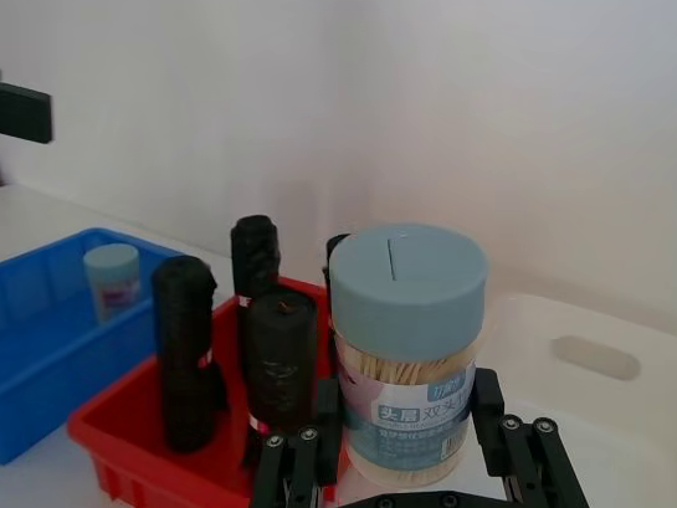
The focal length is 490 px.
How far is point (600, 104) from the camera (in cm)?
42.1
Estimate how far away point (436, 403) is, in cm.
13.5
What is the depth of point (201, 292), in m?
0.338
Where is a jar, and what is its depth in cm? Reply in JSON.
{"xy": [410, 280], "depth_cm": 12.8}
